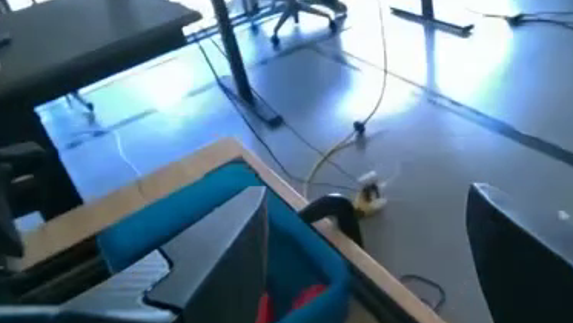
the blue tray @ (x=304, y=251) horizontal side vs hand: Left.
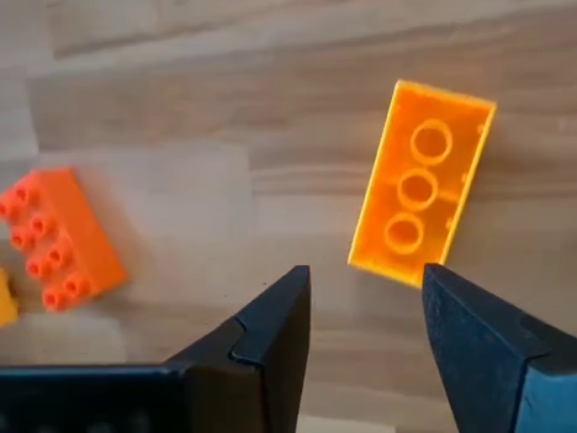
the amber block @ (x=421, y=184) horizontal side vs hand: Right.
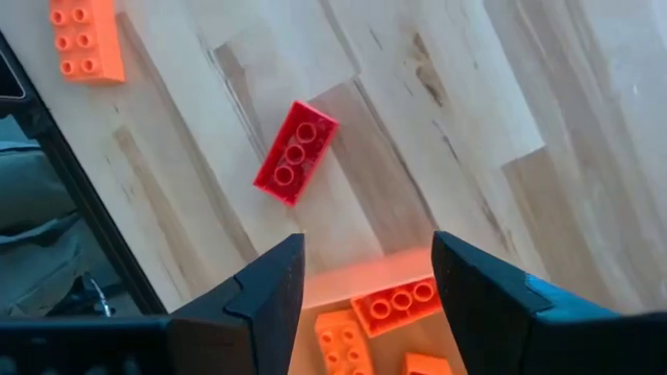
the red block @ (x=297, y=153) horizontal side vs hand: Left.
